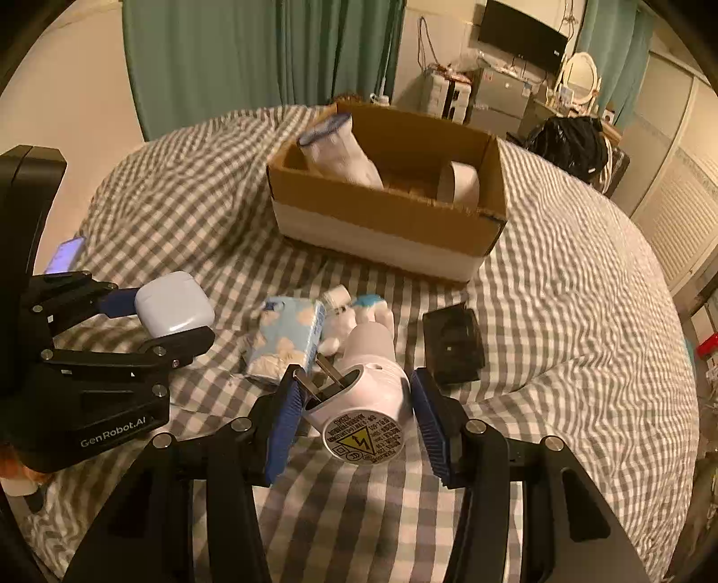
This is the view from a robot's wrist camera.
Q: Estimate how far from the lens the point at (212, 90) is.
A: Approximately 910 mm.
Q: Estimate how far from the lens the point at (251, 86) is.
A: Approximately 1267 mm.
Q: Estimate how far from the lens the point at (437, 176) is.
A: Approximately 355 mm.
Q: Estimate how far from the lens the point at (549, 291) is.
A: Approximately 304 mm.
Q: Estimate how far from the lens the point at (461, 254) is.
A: Approximately 237 mm.
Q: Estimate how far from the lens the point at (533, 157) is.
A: Approximately 469 mm.
